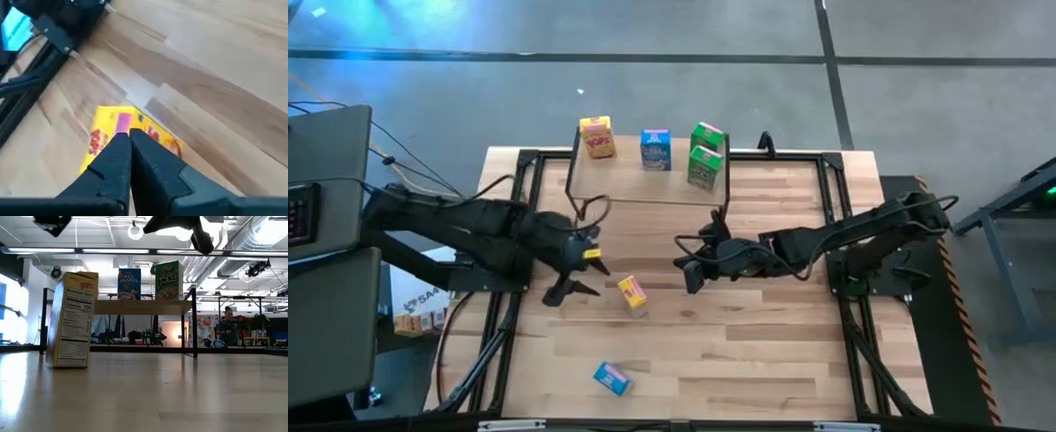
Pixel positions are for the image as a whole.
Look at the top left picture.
From where this photo was taken, how far away is the spot at pixel 239,37 in centimeters?
Around 37.2 cm.
Now find how far the spot at pixel 195,185 is from the spot at pixel 267,176. Report lengths in centimeters.
Around 26.1 cm.
Give the depth of the spot at pixel 31,30 relative to the camera. Report lengths in centimeters.
Around 65.6 cm.
The spot at pixel 241,108 or the spot at pixel 195,185: which one is farther away from the camera?
The spot at pixel 241,108.
Work out whether the spot at pixel 255,25 or the spot at pixel 267,176 is the more distant one.
The spot at pixel 255,25.
What's the distance to the spot at pixel 91,169 from the camera position in centimeters?
Around 7.2 cm.
